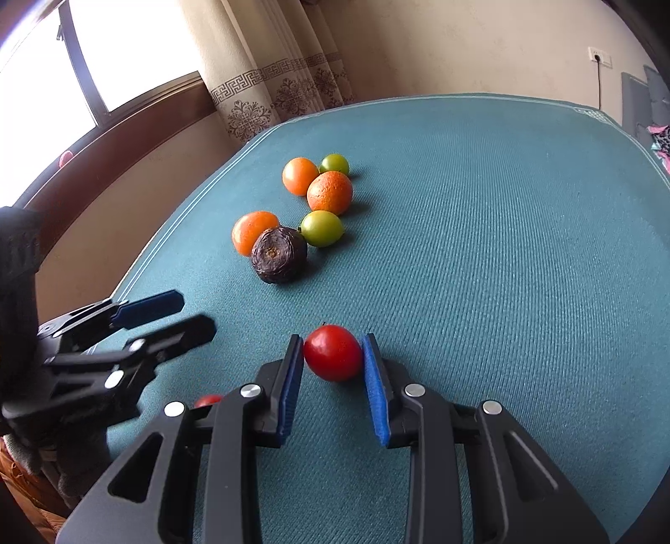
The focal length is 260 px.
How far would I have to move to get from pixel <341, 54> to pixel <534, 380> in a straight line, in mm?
About 1586 mm
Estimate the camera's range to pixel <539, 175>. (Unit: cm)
About 16.8 cm
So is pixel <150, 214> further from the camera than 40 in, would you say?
No
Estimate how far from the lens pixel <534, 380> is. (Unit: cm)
About 8.8 cm
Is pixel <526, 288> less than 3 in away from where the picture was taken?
No
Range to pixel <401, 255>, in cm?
About 16.7 cm
